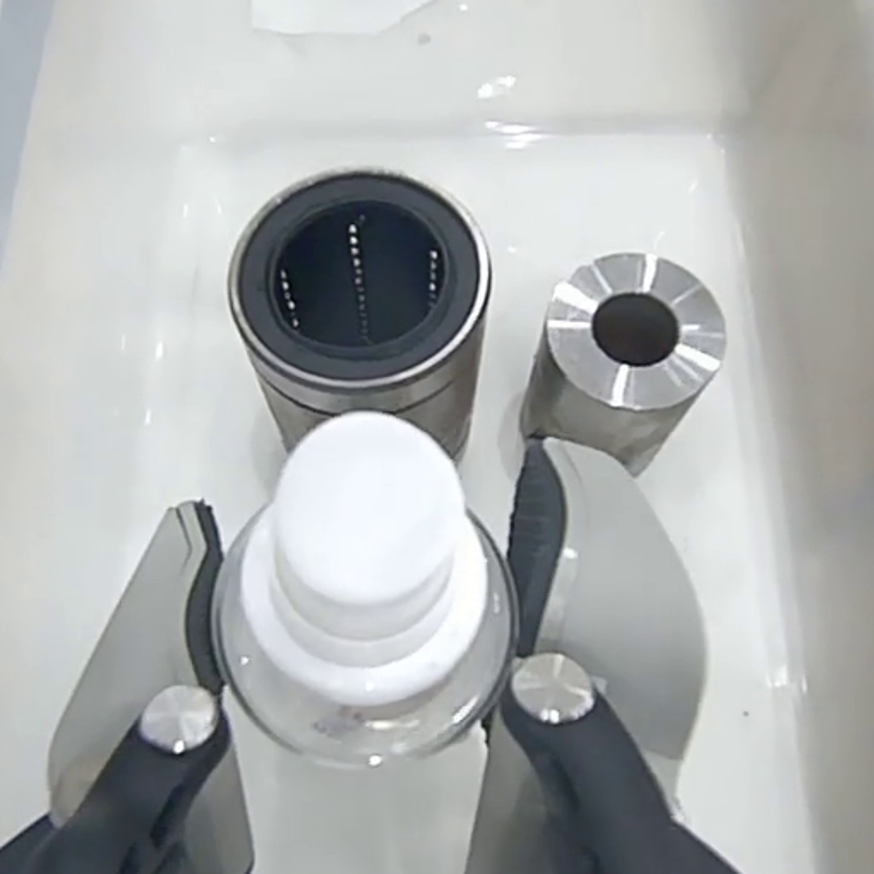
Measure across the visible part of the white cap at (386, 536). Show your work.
Real size ≈ 3.2 cm
Edge pixels: (315, 691), (431, 441)
Apparent size = sqrt((431 - 315)^2 + (691 - 441)^2) = 276 px
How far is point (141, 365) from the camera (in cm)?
23.5
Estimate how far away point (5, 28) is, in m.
0.15
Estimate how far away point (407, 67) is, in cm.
23.3
